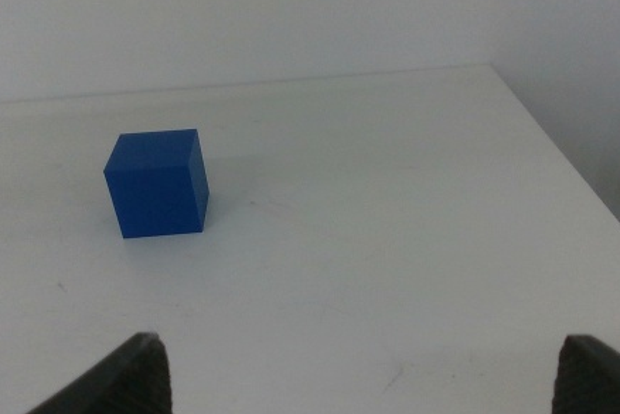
**Question:** how much distance between gripper fingers and the blue cube seen at (157, 185)
**Answer:** 0.298 meters, roughly.

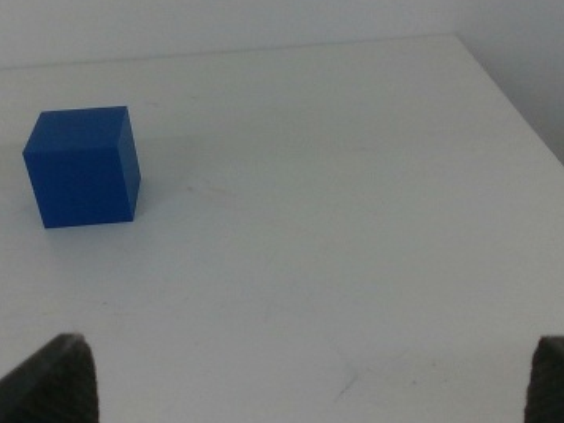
**Question:** how much distance between gripper fingers and the blue cube seen at (83, 167)
**Answer:** 0.297 meters, roughly.

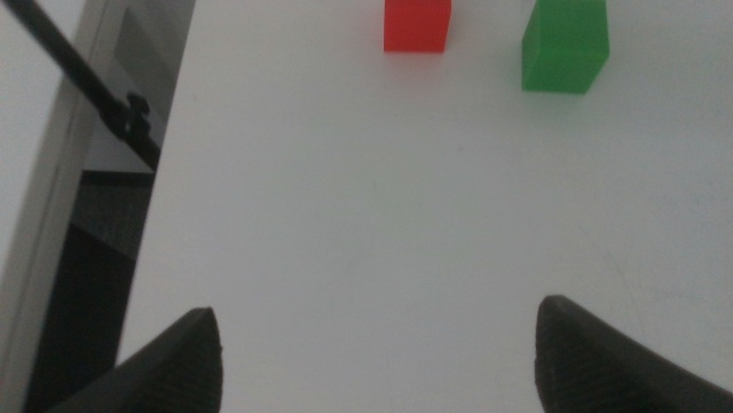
**Question:** how much distance between gripper fingers and the small solid green cube seen at (564, 45)
**Answer:** 0.318 meters, roughly.

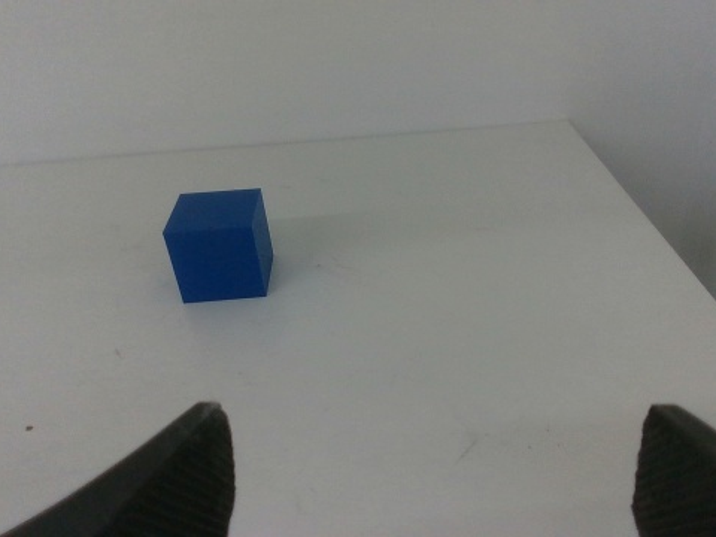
**Question:** how much distance between gripper fingers and the blue cube seen at (220, 245)
**Answer:** 0.297 meters, roughly.

